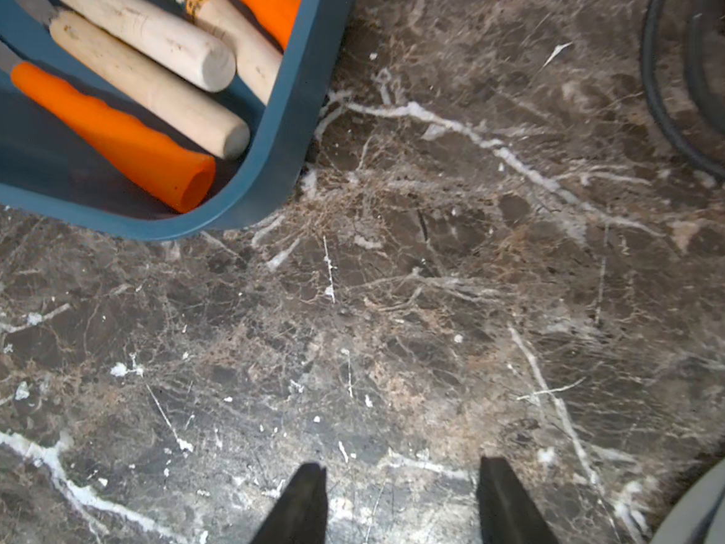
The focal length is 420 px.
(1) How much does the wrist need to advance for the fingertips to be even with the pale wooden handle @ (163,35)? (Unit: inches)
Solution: 6.5 in
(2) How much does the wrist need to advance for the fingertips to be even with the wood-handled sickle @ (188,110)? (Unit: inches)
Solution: 6.3 in
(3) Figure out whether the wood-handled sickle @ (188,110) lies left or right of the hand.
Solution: left
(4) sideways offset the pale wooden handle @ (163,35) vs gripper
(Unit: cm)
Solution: left by 12.1 cm
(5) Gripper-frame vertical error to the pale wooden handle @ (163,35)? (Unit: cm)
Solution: up by 8.3 cm
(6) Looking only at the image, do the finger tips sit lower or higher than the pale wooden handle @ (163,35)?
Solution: lower
